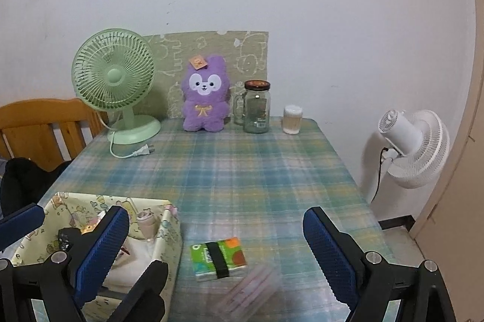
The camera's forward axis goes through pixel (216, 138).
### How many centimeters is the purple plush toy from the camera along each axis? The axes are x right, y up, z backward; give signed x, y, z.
[-2.7, 10.5, -64.1]

